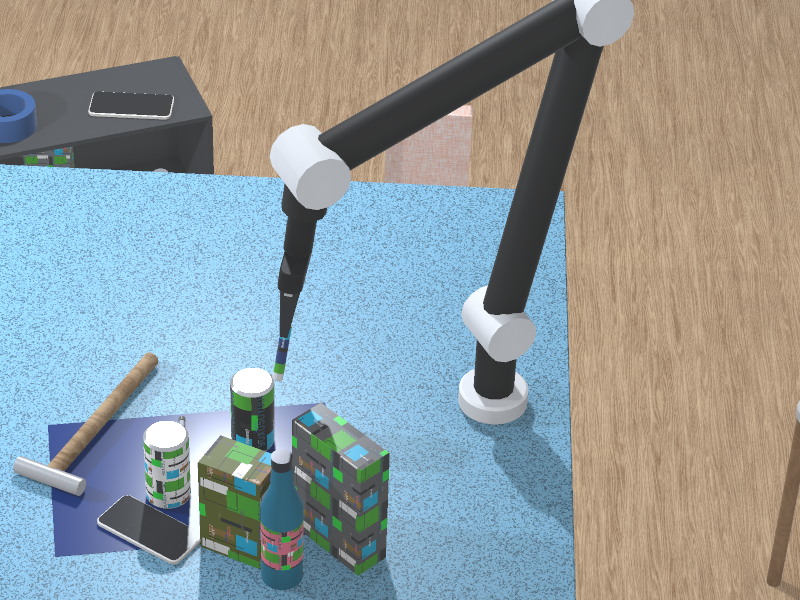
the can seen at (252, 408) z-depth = 3.41 m
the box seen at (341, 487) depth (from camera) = 3.21 m
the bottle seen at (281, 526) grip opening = 0.06 m
